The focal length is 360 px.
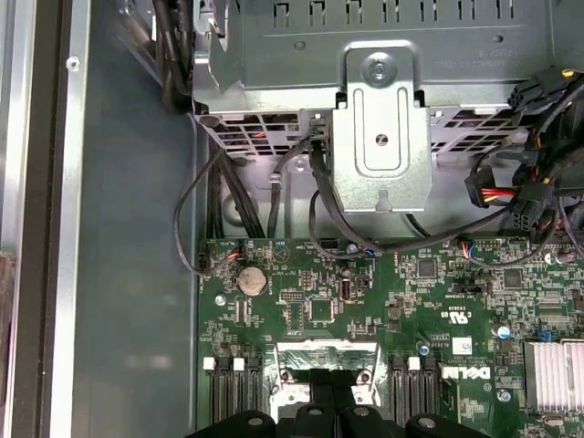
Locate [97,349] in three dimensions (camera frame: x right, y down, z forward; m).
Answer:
(-0.076, 0.049, 0.140)

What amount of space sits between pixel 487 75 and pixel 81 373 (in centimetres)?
21.8

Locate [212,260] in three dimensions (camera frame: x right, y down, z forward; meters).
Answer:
(-0.058, 0.027, 0.263)

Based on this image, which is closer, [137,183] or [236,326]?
[137,183]

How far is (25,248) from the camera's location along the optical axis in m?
0.116

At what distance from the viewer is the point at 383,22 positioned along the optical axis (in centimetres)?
18.4

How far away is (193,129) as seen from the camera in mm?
262

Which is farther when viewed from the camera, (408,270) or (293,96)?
(408,270)

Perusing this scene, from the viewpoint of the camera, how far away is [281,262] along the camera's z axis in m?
0.260

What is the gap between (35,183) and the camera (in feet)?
0.386

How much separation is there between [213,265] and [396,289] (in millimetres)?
132

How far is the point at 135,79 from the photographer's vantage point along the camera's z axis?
175 millimetres

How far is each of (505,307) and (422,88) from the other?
164mm

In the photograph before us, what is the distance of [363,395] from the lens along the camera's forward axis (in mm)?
242

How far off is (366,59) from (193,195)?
0.146 metres

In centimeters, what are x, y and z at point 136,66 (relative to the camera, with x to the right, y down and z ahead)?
(-7.7, -7.8, 17.7)

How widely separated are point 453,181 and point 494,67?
0.340 feet

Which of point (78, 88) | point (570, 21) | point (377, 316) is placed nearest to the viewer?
point (78, 88)

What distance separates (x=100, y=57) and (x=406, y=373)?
249 mm

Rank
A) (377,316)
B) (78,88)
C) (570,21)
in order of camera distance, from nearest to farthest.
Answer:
(78,88) < (570,21) < (377,316)

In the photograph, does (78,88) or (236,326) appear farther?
(236,326)

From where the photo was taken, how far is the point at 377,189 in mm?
177

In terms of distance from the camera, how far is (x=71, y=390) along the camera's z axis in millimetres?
112
